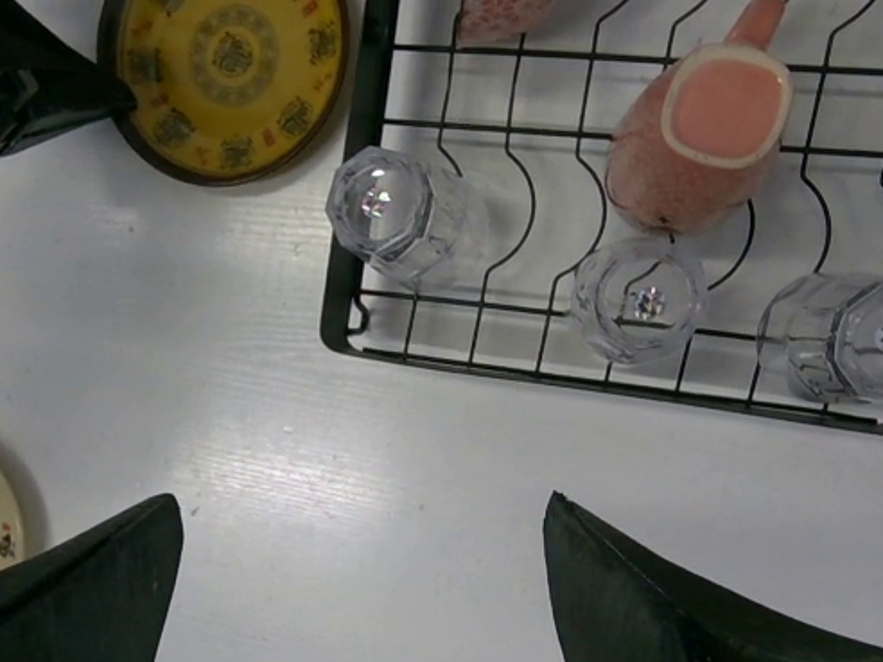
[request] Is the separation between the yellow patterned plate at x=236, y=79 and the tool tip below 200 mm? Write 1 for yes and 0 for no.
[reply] 0
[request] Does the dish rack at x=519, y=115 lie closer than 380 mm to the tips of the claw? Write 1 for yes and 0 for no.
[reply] 1
